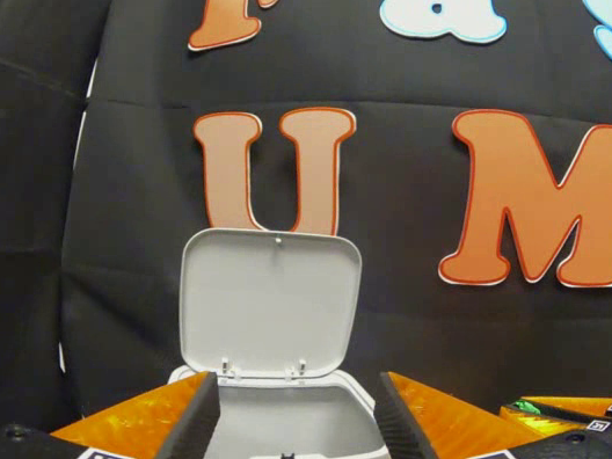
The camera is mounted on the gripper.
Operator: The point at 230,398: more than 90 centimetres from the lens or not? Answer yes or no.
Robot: no
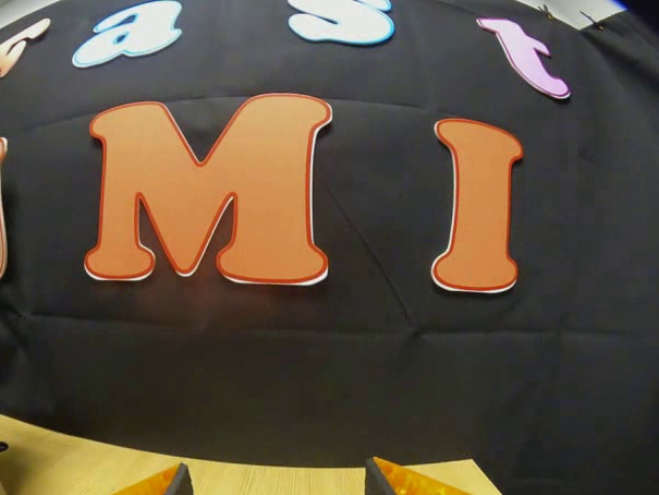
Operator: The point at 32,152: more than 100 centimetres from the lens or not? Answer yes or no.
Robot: no
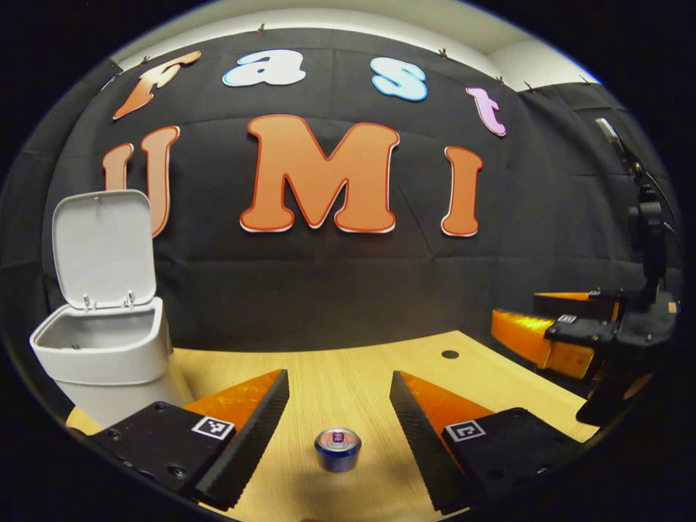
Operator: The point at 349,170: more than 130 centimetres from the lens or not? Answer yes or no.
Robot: no
